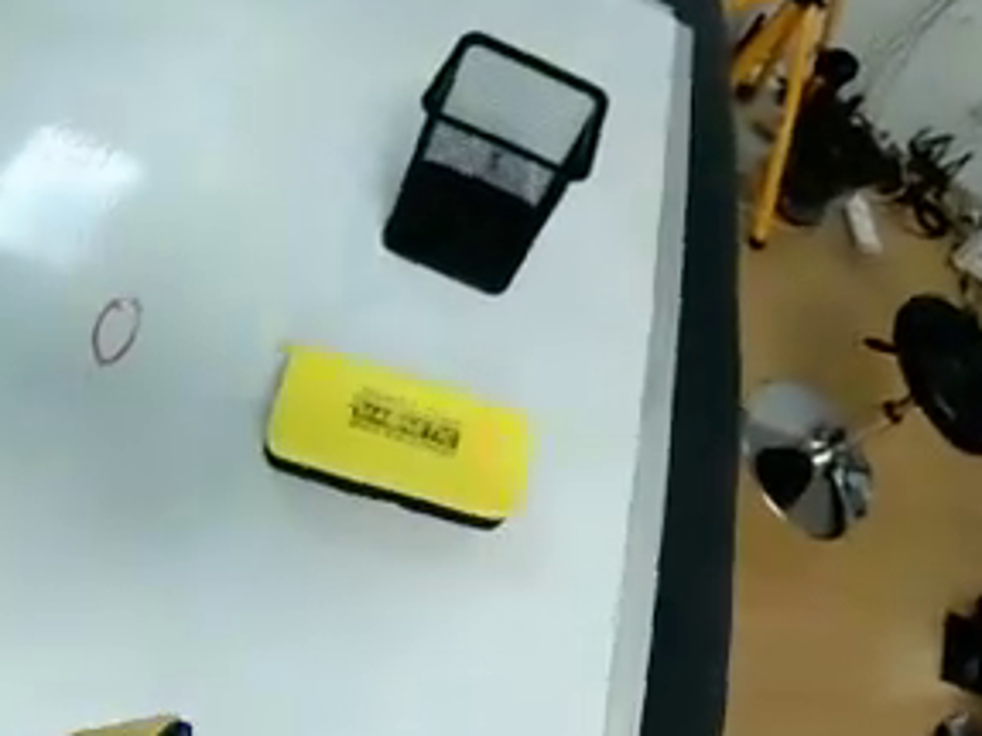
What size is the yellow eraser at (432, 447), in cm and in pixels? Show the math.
True size ≈ 10.9 cm
Endpoints: (274, 401), (523, 474)
Size in the image = sqrt((523 - 274)^2 + (474 - 401)^2) = 259 px
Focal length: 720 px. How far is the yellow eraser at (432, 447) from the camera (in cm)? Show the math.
Depth = focal length * true size / size in the image = 720 * 10.9 / 259 = 30.3 cm
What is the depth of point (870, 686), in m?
1.394
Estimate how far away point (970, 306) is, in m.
2.332
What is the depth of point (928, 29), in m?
2.129
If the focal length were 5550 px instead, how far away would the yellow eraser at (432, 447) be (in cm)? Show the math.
Depth = focal length * true size / size in the image = 5550 * 10.9 / 259 = 233.6 cm
